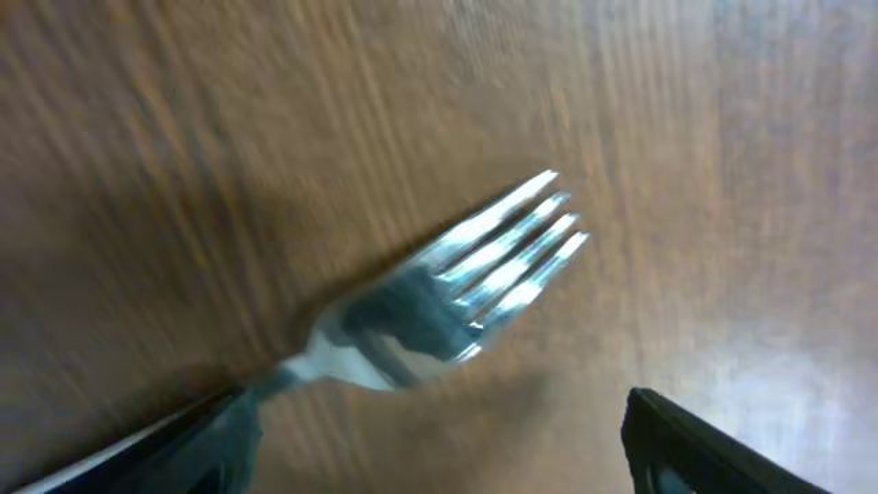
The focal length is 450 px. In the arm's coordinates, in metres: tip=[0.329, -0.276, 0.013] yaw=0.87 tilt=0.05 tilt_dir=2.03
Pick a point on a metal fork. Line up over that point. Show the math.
Metal fork: at (439, 294)
Where the gripper would land: (433, 358)
Offset right in the image: about 0.002 m
Offset up in the image: about 0.018 m
Image right, in the arm's axes = (cos(yaw), sin(yaw)) = (cos(0.87), sin(0.87)) = (0.645, 0.764)
Image up, in the arm's axes = (-sin(yaw), cos(yaw)) = (-0.764, 0.645)
Move = offset right * image right + offset up * image up = 0.002 * (0.645, 0.764) + 0.018 * (-0.764, 0.645) = (-0.012, 0.013) m
Goal = tip + move = (0.329, -0.276) + (-0.012, 0.013) = (0.317, -0.263) m
Length of the move = sqrt((-0.012)^2 + 0.013^2) = 0.018 m
Lined up already (within 0.02 m)? 0.018 < 0.02, so yes
